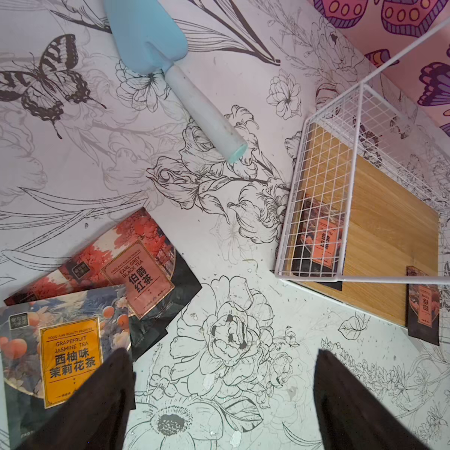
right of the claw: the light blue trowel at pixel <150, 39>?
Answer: No.
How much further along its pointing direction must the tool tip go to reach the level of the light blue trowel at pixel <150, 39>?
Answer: 23.5cm.
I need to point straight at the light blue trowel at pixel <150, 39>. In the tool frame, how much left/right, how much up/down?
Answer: Left: 7.3cm; up: 12.5cm.
